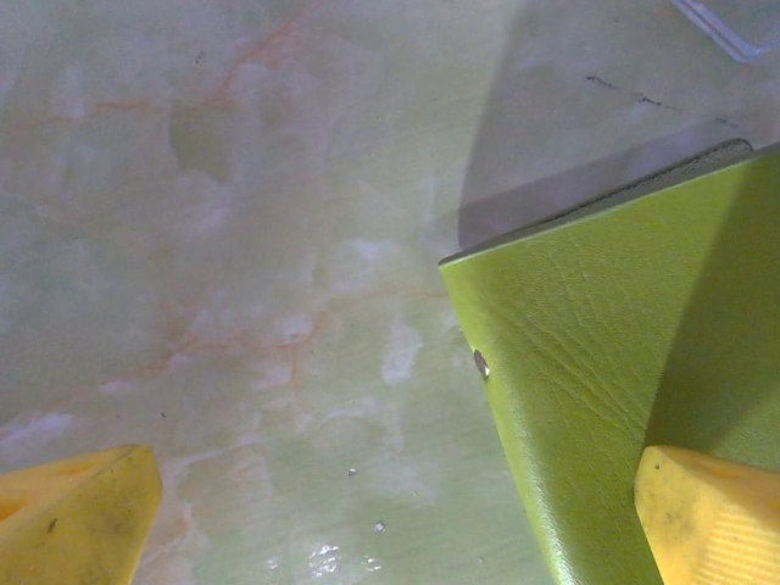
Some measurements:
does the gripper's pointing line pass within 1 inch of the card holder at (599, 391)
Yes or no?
No

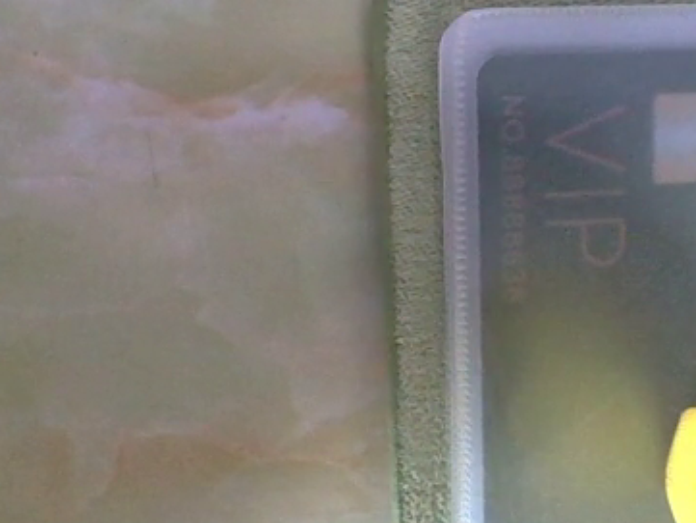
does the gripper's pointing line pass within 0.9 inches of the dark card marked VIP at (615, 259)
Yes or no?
No

